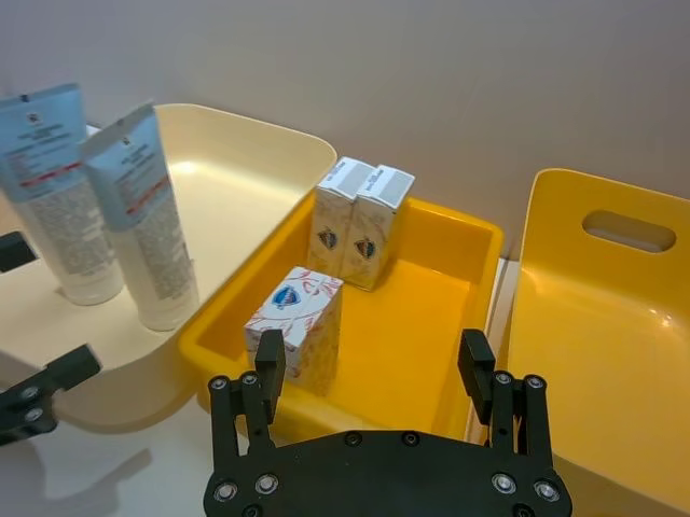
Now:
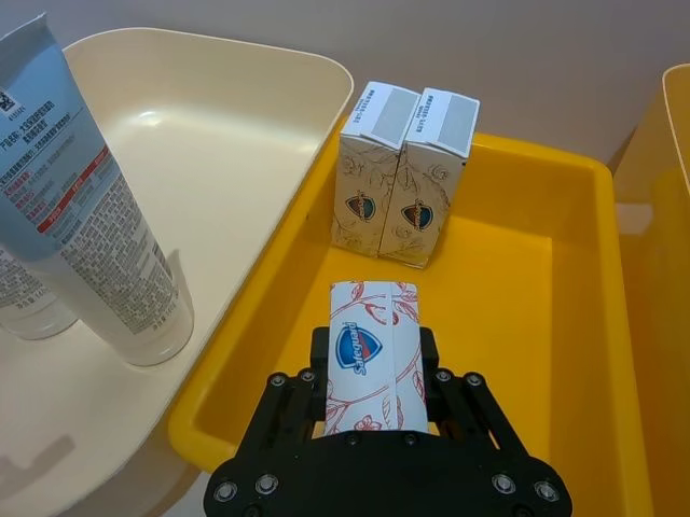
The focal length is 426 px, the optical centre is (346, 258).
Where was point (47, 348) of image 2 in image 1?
[90, 312]
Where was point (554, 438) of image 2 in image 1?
[440, 407]
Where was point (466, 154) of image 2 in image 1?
[395, 206]
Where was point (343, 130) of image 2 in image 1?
[319, 184]
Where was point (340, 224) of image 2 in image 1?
[313, 252]
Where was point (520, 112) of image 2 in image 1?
[454, 190]
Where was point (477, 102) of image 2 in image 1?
[412, 177]
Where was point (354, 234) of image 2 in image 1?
[322, 260]
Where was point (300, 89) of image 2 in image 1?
[299, 159]
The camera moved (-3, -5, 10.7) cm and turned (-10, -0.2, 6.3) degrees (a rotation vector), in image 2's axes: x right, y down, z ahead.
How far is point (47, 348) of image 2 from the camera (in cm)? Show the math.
Match in image 1: (90, 312)
Lens distortion: small
With the camera's turn undone = (90, 312) rotated by (10, 0.2, -6.3) degrees = (98, 265)
Shift in y = 265 − 348 = -83 px
Pixels from centre = 265 − 258 = 7 px
Depth = (focal length × move down − pixels from centre × move ahead) / shift = (426 × (-5) − 7 × 10.7) / (-83) = (-2130 − 74.9) / (-83) = -2204.9 / (-83) = 26.6 cm
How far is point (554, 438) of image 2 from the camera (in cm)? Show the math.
Match in image 1: (440, 407)
Lens distortion: small
With the camera's turn undone = (440, 407) rotated by (10, 0.2, -6.3) degrees = (449, 317)
Shift in y = 317 − 438 = -121 px
Pixels from centre = 317 − 258 = 59 px
Depth = (focal length × move down − pixels from centre × move ahead) / shift = (426 × (-5) − 59 × 10.7) / (-121) = (-2130 − 631.3) / (-121) = -2761.3 / (-121) = 22.8 cm
